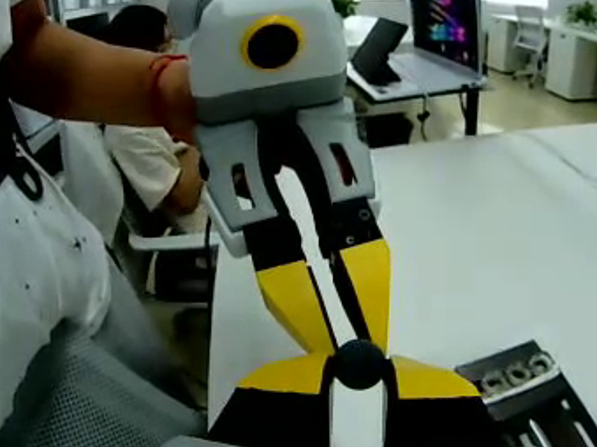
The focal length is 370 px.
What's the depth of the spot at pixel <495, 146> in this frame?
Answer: About 65.0 cm
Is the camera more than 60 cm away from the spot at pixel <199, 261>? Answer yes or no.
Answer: Yes
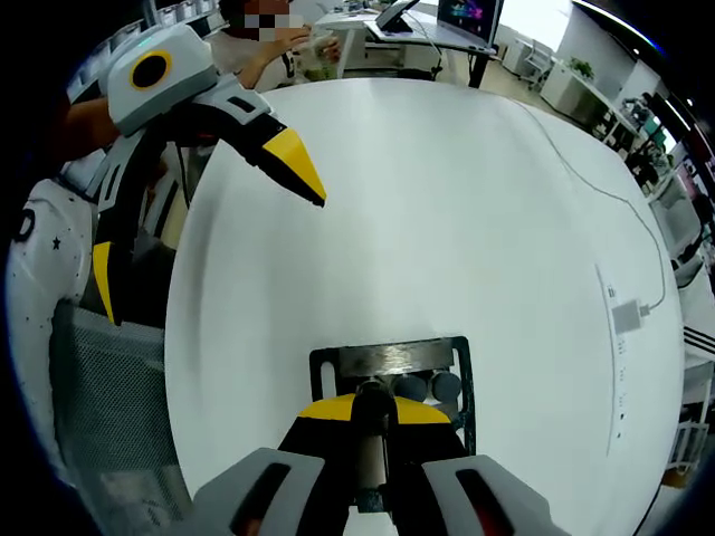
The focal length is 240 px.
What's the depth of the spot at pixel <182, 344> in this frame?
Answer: About 18.8 cm
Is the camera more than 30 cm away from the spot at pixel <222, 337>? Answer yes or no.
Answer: No
